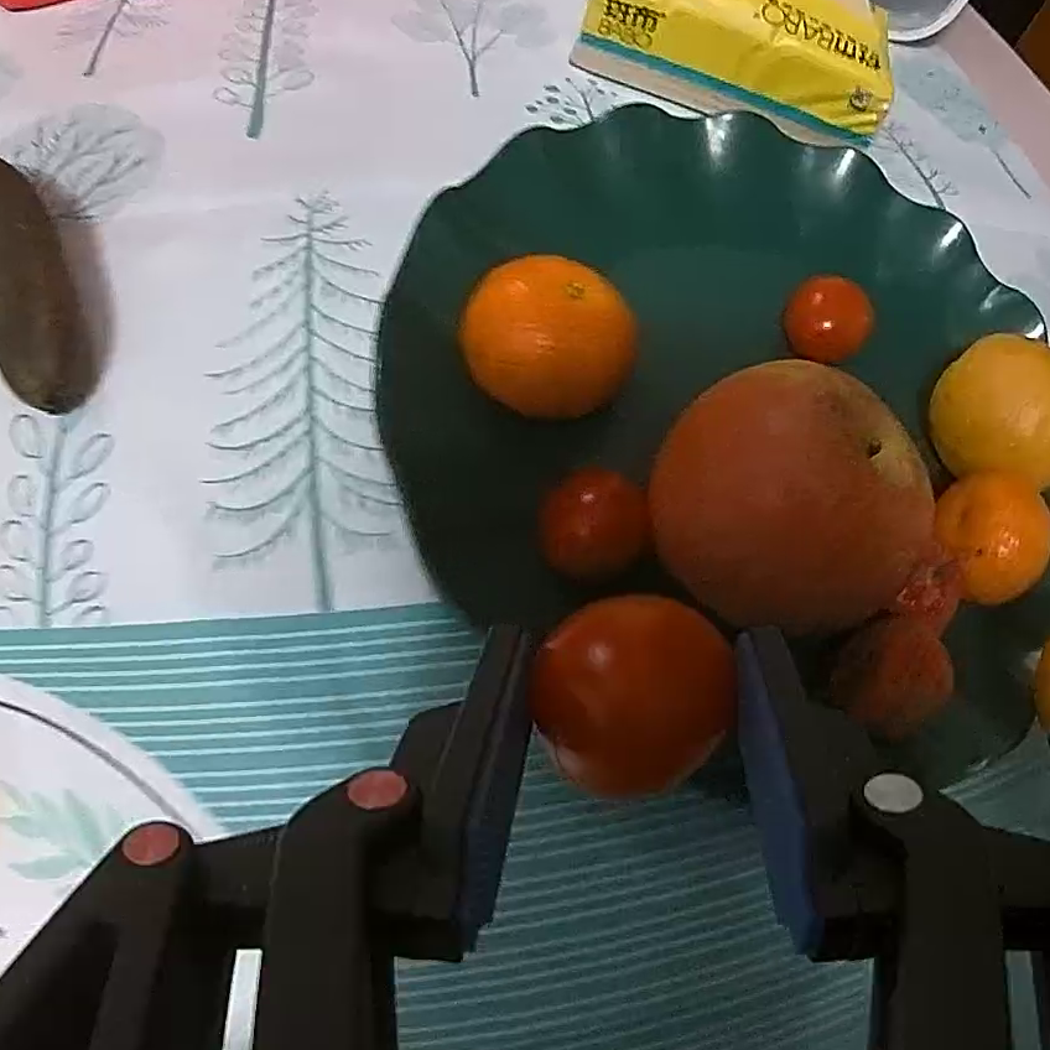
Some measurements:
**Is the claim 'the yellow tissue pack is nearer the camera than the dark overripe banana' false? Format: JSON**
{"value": "yes"}

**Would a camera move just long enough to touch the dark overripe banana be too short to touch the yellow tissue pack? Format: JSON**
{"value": "yes"}

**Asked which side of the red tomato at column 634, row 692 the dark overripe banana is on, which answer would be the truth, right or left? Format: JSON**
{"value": "left"}

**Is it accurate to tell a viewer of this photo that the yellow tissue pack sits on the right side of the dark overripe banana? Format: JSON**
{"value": "yes"}

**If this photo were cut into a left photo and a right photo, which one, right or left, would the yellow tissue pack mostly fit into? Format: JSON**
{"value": "right"}

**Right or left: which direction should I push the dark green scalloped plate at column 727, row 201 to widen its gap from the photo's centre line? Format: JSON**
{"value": "right"}

